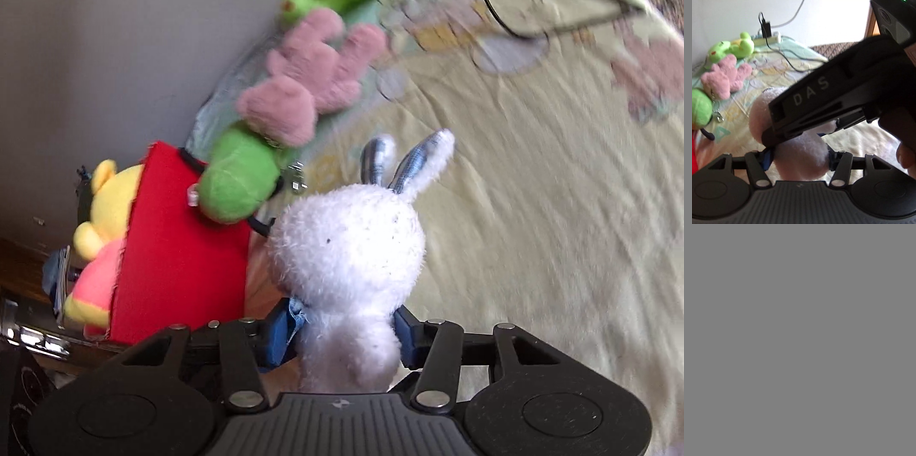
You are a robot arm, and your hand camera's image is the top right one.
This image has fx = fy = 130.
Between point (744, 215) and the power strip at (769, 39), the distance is 21.1 inches.
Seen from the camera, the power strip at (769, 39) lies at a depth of 17.3 inches.
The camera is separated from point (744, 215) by 1.3 inches.
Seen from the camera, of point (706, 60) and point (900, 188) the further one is point (706, 60).
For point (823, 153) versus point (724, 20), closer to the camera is point (823, 153).
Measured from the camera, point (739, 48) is 13.3 inches away.
